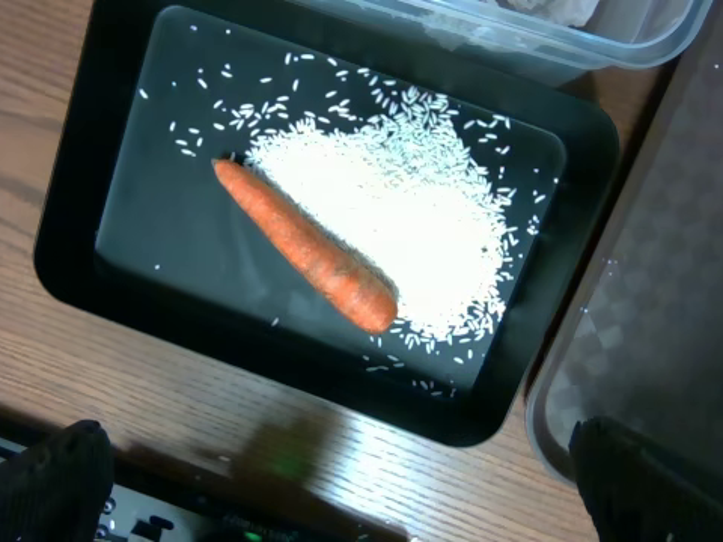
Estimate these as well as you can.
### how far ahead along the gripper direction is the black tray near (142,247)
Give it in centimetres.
20.6

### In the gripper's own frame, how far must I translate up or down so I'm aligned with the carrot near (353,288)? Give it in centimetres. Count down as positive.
5.3

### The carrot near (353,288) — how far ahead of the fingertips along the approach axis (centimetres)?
16.5

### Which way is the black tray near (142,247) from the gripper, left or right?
left

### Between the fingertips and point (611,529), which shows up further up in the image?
The fingertips

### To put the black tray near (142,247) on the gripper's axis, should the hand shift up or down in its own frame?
down

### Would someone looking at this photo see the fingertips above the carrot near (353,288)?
No

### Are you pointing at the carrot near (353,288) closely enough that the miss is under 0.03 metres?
No

